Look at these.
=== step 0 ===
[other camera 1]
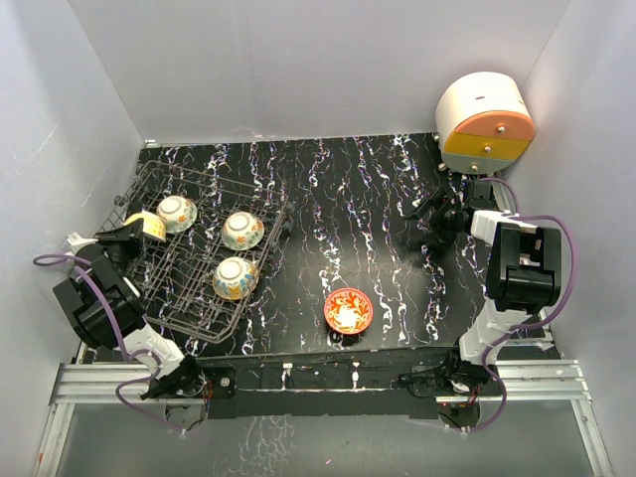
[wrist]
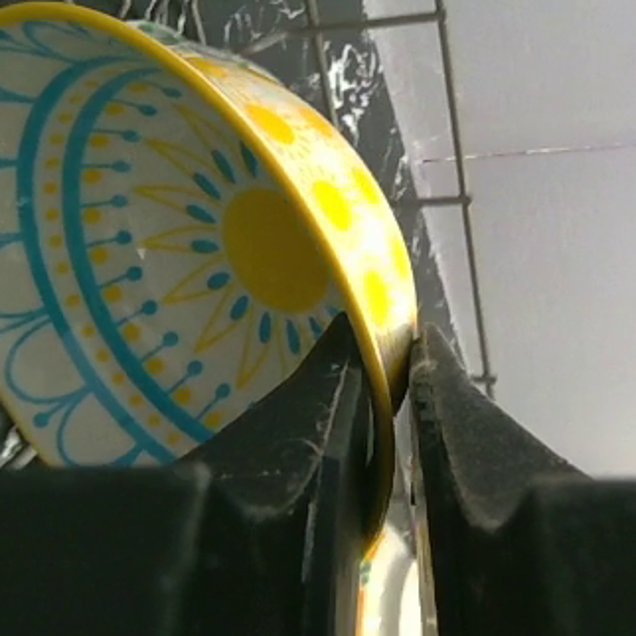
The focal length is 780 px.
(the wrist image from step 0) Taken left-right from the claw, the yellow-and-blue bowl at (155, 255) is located 56 mm left.
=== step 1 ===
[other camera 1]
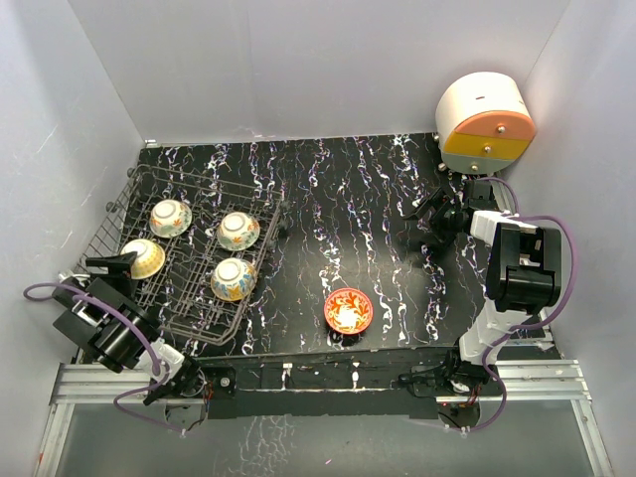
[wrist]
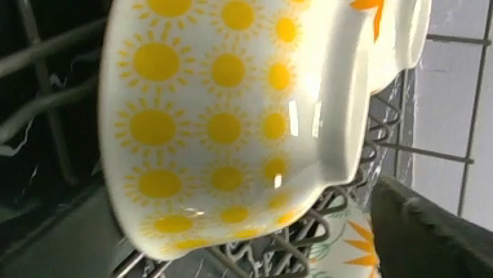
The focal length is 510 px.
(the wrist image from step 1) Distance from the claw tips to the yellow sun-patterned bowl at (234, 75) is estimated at 44 mm.
